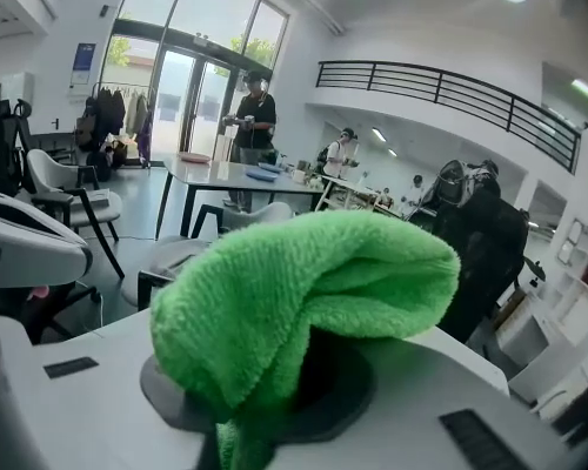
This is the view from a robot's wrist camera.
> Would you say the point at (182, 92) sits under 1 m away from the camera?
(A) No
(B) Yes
A
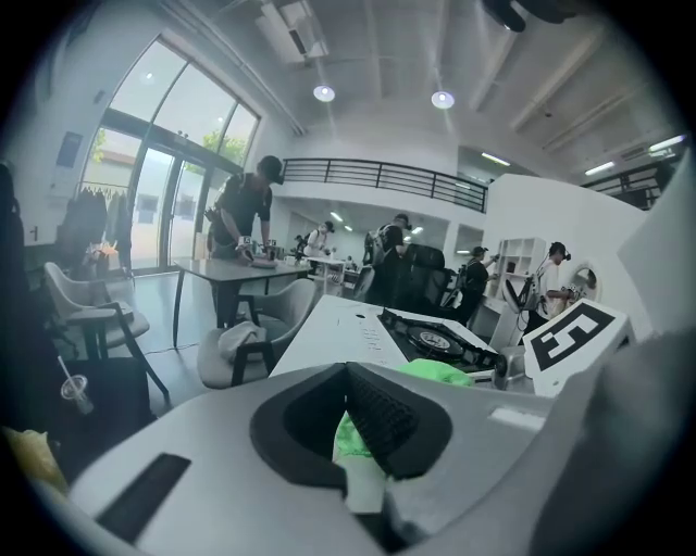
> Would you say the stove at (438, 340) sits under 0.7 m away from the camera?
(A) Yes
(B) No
A
